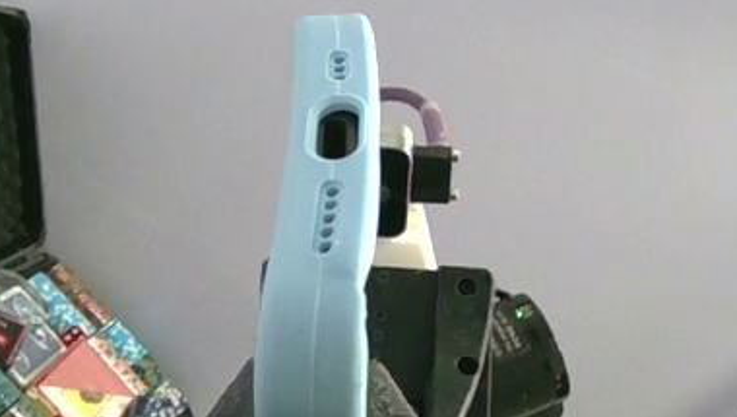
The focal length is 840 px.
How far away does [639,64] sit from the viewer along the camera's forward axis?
75.6 cm

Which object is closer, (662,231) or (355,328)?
(355,328)

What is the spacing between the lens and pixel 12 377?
1.817ft

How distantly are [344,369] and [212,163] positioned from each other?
697 millimetres

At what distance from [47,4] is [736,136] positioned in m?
0.63

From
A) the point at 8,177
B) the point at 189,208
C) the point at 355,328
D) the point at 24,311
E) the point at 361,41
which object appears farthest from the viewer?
the point at 189,208

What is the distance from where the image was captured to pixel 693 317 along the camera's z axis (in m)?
0.81

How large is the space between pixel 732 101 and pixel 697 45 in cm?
6.1

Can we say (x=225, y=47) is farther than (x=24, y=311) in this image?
Yes

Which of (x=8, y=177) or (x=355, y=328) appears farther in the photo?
(x=8, y=177)

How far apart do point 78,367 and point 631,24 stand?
54.4cm

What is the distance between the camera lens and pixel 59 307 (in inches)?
26.56

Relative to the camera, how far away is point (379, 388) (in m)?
0.12

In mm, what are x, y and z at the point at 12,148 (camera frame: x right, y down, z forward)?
(-315, -53, 727)

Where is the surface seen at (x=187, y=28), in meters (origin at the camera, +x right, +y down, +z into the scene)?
(-0.163, -0.160, 0.751)

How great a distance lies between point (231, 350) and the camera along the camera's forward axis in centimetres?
80.2

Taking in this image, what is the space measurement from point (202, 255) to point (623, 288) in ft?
1.32

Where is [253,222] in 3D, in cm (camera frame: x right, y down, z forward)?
(-10.9, 1.4, 78.3)

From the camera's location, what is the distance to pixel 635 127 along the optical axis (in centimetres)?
76.7

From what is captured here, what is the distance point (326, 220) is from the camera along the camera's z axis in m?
0.10

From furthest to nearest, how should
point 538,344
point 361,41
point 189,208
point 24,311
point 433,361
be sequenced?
point 189,208, point 24,311, point 538,344, point 433,361, point 361,41

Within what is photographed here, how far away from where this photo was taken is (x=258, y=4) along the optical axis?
749mm

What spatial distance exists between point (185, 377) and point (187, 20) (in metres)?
0.34
